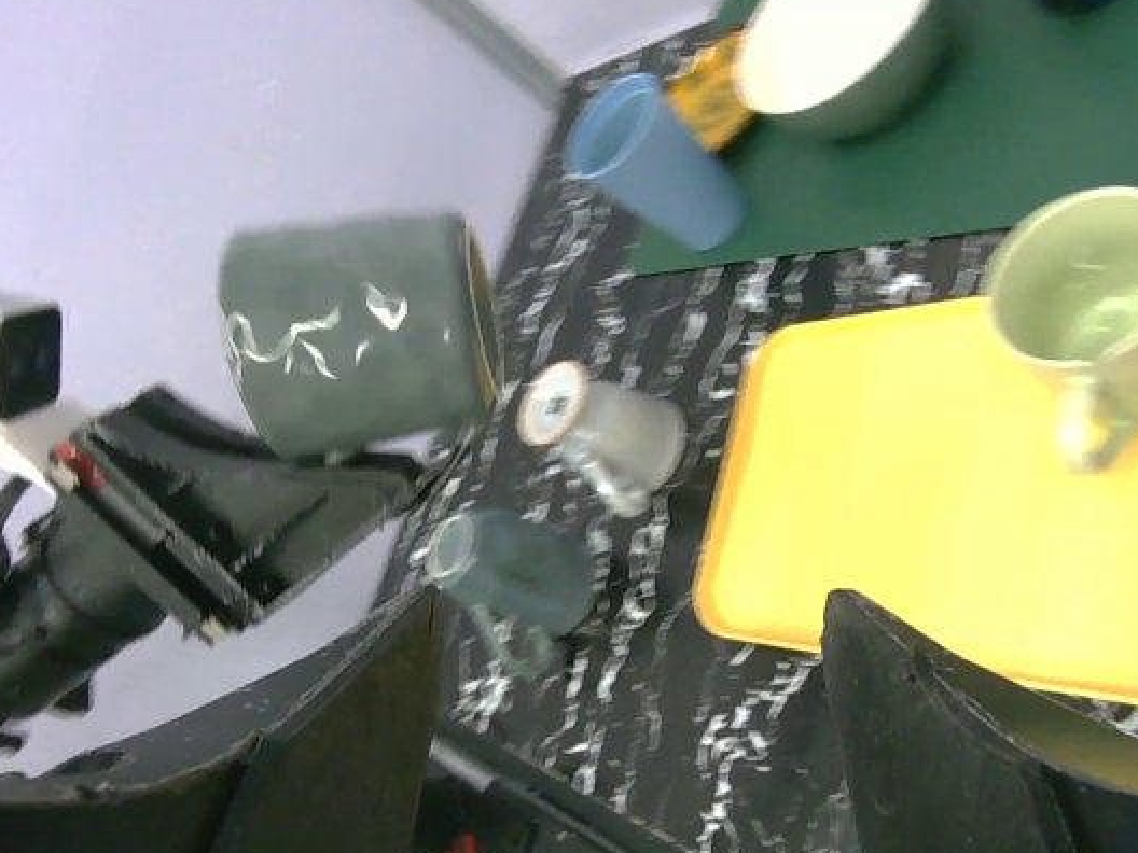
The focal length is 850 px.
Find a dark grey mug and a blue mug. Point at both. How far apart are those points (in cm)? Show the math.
Dark grey mug: at (363, 337), depth ≈ 29.0 cm
Blue mug: at (630, 147), depth ≈ 58.8 cm
Gap in the image plane ≈ 20.9 cm
Depth gap = 58.8 − 29.0 = 29.8 cm
Total distance = √(gap in the image plane² + depth gap²) = √(20.9² + 29.8²) = 36.4 cm
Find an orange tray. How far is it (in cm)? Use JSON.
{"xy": [895, 474], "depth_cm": 50.2}
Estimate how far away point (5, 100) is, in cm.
66.5
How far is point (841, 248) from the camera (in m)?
0.59
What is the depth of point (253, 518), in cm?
33.7
